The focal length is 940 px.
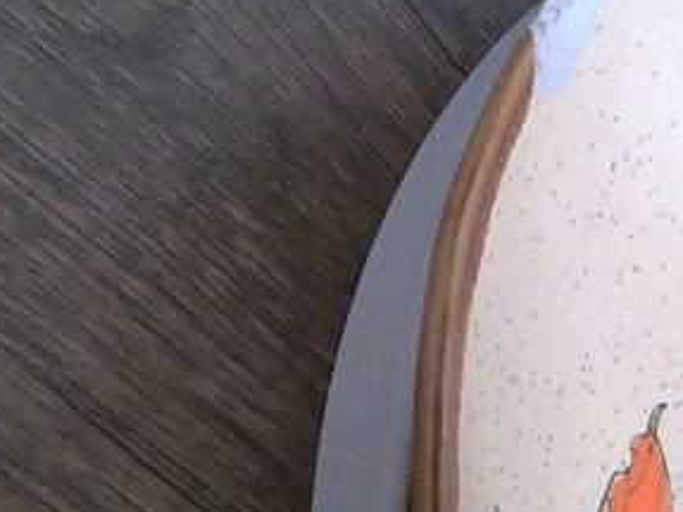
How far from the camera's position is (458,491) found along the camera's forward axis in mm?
84

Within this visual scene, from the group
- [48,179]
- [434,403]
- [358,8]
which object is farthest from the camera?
[358,8]

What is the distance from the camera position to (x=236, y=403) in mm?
113

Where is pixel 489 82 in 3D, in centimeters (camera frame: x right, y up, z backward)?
(1.6, 1.9, -10.6)

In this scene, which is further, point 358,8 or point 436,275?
point 358,8

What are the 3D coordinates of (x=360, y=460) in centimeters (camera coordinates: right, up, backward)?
(0.2, -2.0, -9.1)

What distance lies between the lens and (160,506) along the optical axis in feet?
0.349

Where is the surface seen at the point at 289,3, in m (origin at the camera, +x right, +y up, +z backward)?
(-0.007, 0.032, -0.124)

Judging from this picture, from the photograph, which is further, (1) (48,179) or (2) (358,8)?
(2) (358,8)

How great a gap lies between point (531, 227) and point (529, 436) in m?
0.022

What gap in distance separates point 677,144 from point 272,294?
0.169ft

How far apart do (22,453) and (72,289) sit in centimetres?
1.9

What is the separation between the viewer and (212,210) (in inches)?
4.52

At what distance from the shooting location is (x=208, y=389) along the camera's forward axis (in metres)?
0.111

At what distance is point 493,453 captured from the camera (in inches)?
3.82

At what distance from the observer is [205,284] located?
113mm

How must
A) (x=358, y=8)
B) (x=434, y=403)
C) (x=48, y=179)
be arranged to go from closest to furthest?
1. (x=434, y=403)
2. (x=48, y=179)
3. (x=358, y=8)

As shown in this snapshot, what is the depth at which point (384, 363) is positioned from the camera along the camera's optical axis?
0.091 meters

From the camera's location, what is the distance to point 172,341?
0.110 m

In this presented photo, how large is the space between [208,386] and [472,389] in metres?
0.034

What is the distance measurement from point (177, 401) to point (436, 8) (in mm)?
67

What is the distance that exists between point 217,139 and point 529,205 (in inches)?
1.55

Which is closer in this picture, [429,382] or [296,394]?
[429,382]
